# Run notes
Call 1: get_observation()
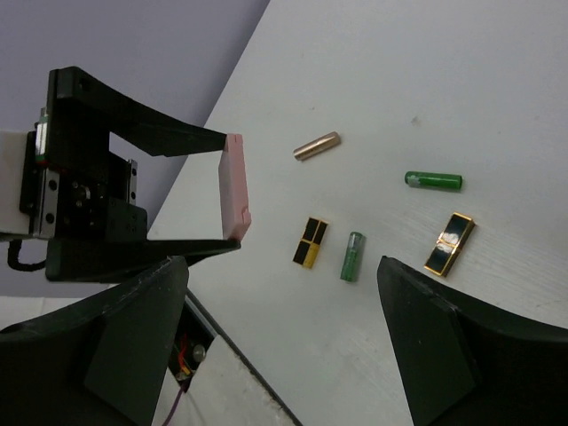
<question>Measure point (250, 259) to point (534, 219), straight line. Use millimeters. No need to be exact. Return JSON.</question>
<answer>{"answer_mm": 409}</answer>
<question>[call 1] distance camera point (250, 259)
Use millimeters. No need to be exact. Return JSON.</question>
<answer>{"answer_mm": 609}</answer>
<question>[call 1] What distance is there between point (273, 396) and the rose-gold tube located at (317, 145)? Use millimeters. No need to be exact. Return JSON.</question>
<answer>{"answer_mm": 387}</answer>
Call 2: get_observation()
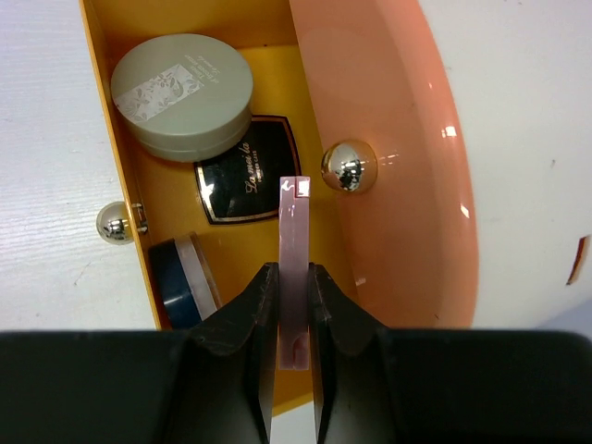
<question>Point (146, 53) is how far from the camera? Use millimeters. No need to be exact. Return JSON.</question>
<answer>{"answer_mm": 195}</answer>
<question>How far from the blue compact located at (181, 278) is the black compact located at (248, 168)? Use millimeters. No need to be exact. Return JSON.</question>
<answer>{"answer_mm": 81}</answer>
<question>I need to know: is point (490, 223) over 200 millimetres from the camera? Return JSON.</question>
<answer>{"answer": false}</answer>
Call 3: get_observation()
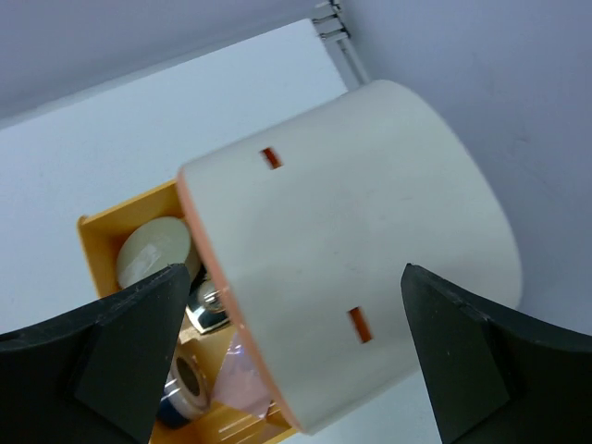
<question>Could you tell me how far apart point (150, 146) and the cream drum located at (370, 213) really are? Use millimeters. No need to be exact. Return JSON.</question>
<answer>{"answer_mm": 392}</answer>
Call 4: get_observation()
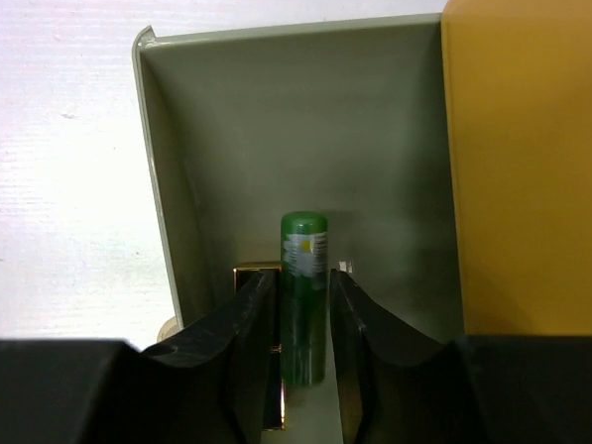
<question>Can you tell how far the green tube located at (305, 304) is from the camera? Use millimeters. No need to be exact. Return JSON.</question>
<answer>{"answer_mm": 140}</answer>
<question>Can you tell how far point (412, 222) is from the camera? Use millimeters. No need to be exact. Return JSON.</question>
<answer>{"answer_mm": 198}</answer>
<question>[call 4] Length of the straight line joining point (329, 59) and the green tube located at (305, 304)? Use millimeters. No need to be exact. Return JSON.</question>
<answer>{"answer_mm": 89}</answer>
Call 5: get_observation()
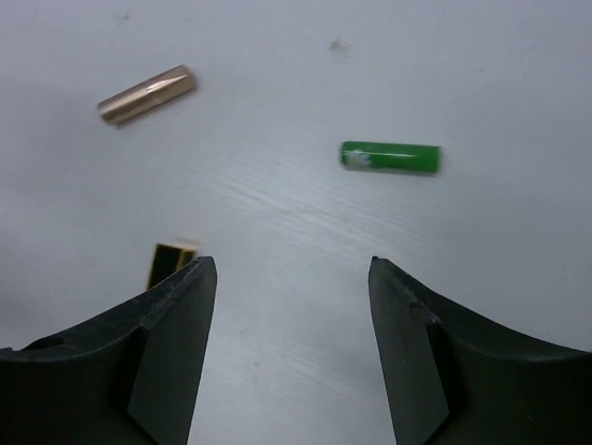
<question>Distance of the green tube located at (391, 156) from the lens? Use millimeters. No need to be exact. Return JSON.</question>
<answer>{"answer_mm": 284}</answer>
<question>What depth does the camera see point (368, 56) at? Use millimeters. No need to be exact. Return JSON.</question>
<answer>{"answer_mm": 309}</answer>
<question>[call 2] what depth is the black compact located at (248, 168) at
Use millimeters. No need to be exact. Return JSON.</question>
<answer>{"answer_mm": 223}</answer>
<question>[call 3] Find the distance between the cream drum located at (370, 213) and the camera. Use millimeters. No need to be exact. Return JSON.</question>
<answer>{"answer_mm": 204}</answer>
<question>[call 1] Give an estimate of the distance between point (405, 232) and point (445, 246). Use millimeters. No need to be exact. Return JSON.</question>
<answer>{"answer_mm": 62}</answer>
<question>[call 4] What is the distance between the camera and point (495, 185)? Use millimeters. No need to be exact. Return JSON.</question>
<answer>{"answer_mm": 108}</answer>
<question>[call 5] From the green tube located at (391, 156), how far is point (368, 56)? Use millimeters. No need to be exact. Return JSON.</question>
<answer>{"answer_mm": 84}</answer>
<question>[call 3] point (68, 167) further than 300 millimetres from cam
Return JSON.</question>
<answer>{"answer": true}</answer>
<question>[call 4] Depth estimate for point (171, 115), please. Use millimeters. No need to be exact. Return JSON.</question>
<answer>{"answer_mm": 146}</answer>
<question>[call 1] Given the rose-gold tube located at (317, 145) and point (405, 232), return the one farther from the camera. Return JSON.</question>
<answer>{"answer": "rose-gold tube located at (317, 145)"}</answer>
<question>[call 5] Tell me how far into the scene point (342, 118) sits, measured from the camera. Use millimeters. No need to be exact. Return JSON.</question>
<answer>{"answer_mm": 308}</answer>
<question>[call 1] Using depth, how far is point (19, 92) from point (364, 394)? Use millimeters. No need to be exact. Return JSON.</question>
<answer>{"answer_mm": 728}</answer>
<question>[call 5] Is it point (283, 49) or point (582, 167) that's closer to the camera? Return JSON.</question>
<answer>{"answer": "point (582, 167)"}</answer>
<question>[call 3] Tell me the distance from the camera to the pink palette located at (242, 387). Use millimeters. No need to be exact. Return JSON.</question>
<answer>{"answer_mm": 316}</answer>
